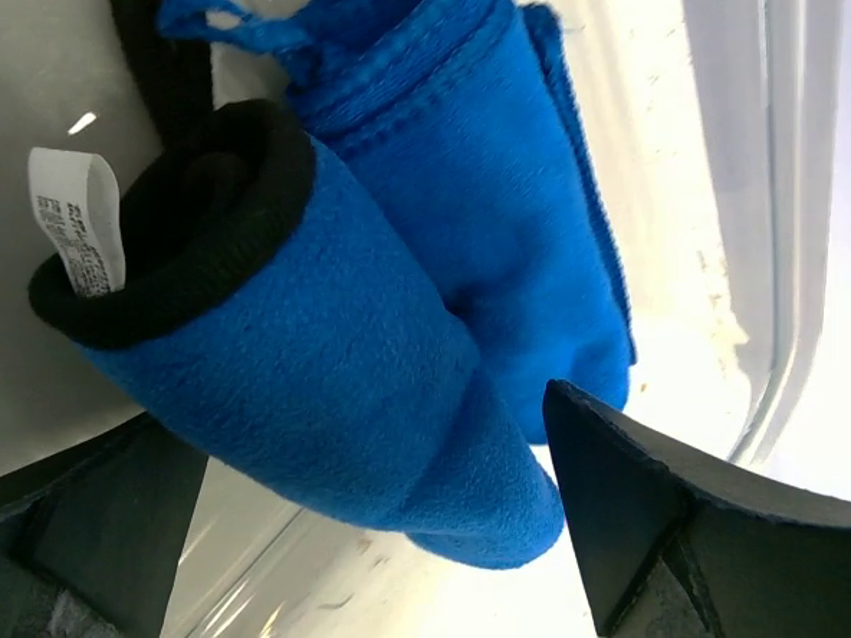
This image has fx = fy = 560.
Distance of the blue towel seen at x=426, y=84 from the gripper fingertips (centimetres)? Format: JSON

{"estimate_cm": 7.7}

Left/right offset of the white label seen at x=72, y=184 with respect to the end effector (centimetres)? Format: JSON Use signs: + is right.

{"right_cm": -4.4}

